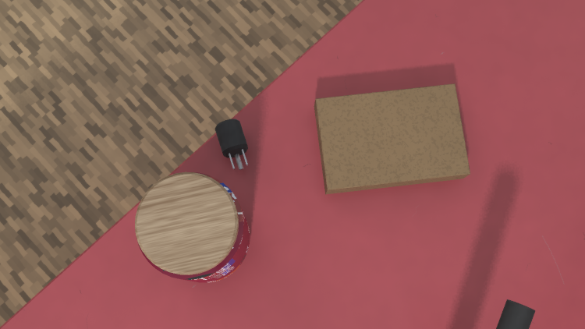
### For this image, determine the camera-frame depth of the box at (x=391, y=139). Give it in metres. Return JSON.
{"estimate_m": 0.619}

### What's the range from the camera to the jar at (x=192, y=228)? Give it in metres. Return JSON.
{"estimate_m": 0.488}

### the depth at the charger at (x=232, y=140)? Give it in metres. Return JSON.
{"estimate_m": 0.605}

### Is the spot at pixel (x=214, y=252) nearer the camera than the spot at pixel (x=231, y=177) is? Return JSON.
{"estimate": true}

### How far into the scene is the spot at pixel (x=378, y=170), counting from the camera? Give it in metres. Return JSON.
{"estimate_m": 0.613}

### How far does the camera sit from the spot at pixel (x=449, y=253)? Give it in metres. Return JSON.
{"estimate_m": 0.627}

